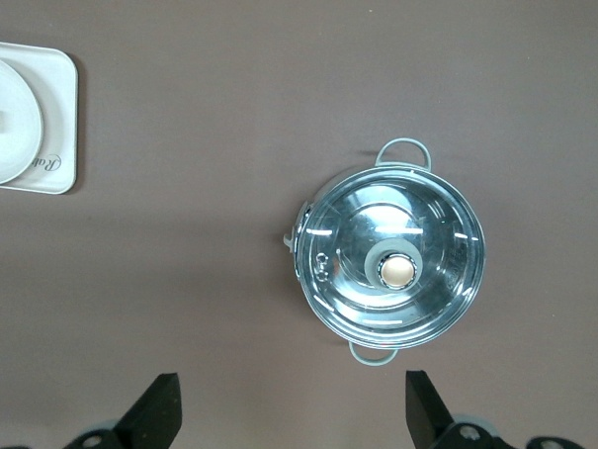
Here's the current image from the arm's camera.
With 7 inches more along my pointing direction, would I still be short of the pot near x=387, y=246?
yes
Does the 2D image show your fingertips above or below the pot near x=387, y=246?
below
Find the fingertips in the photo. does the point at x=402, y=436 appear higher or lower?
lower
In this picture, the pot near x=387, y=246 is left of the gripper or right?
right
